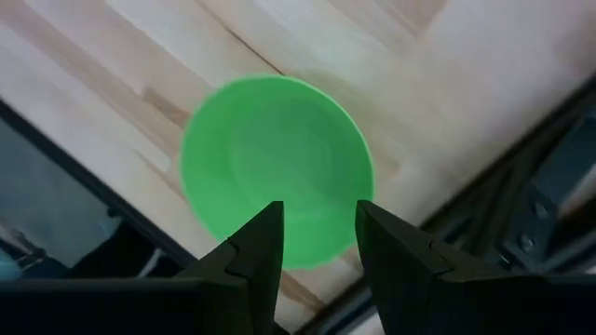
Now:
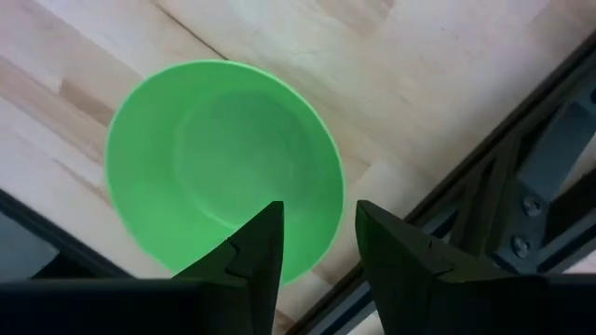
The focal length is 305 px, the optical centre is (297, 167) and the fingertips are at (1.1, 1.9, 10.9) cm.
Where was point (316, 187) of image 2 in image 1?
[350, 183]
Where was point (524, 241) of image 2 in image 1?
[530, 238]
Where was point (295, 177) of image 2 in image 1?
[332, 173]
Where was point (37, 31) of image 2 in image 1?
[130, 47]
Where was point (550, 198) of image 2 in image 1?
[560, 203]
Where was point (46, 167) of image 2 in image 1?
[128, 158]
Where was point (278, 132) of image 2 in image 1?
[320, 134]
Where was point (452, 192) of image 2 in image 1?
[473, 194]
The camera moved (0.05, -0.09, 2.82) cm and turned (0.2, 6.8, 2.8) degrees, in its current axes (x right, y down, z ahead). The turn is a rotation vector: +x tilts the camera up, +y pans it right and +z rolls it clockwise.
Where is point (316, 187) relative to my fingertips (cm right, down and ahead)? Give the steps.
Match in image 1: (350, 183)
Lens distortion: small
With the camera's turn undone = (350, 183) rotated by (-0.2, -6.8, -2.8) degrees = (314, 182)
Shift in y = 182 - 187 = -5 px, too small to triangulate
Depth ≈ 17.8 cm
Right of the camera = (x - centre x) × depth / focal length = (316 - 297) × 17.8 / 305 = 1.1 cm
Down from the camera = (y - centre y) × depth / focal length = (187 - 167) × 17.8 / 305 = 1.2 cm
Offset = (right, down, depth) - fingertips = (1.1, 1.2, 17.8) - (1.1, 1.9, 10.9) = (0.0, -0.7, 6.9) cm
Between the fingers? no
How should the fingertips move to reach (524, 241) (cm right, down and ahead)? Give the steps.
Match in image 1: (530, 238)
Lens distortion: small
With the camera's turn undone = (530, 238) rotated by (-0.2, -6.8, -2.8) degrees = (480, 224)
Shift in x = 480 - 524 = -44 px
Pixels from centre = 480 - 297 = 183 px
Depth = (focal length × move right - pixels from centre × move ahead) / shift = (305 × 0.05 - 183 × 2.82) / (-44) = (15.25 - 516.06) / (-44) = -500.81 / (-44) = 11.4 cm
Right of the camera = (x - centre x) × depth / focal length = (524 - 297) × 11.4 / 305 = 8.5 cm
Down from the camera = (y - centre y) × depth / focal length = (241 - 167) × 11.4 / 305 = 2.8 cm
Offset = (right, down, depth) - fingertips = (8.5, 2.8, 11.4) - (1.1, 1.9, 10.9) = (7.4, 0.9, 0.5) cm
Between the fingers? no
